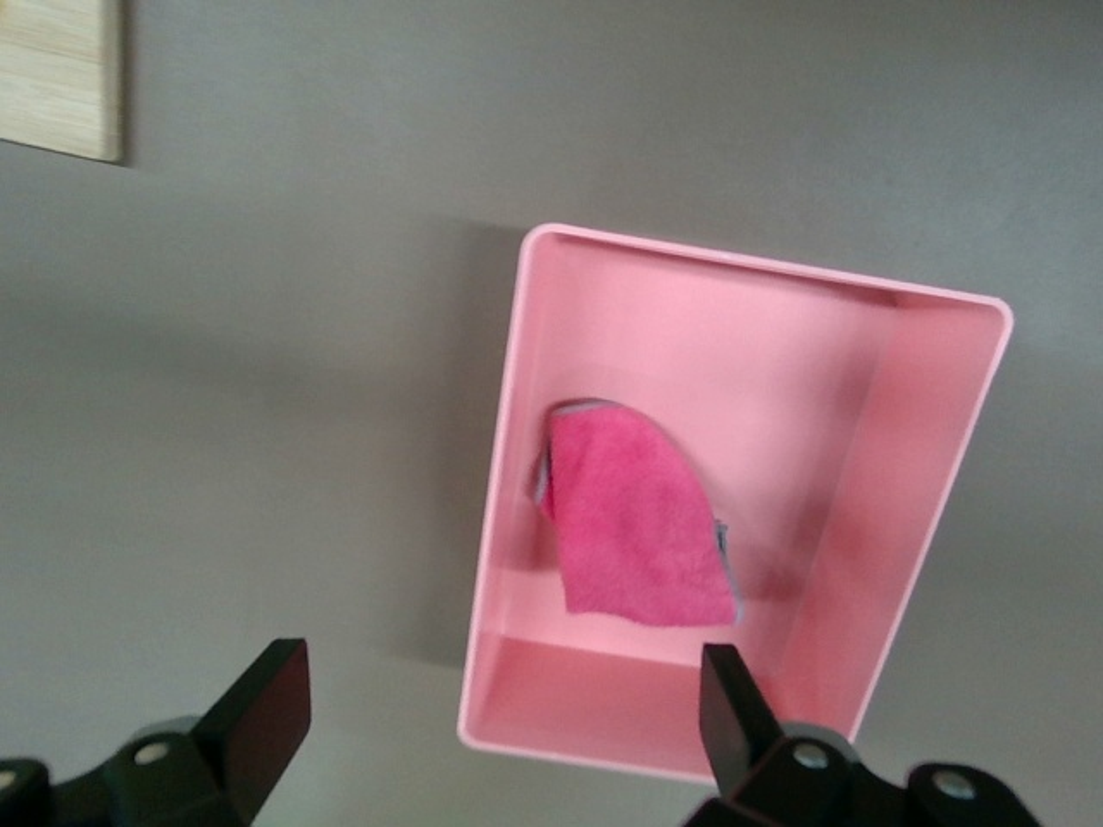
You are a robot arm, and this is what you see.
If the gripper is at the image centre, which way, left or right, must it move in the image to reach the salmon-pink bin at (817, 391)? right
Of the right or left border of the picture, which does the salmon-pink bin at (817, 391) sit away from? left
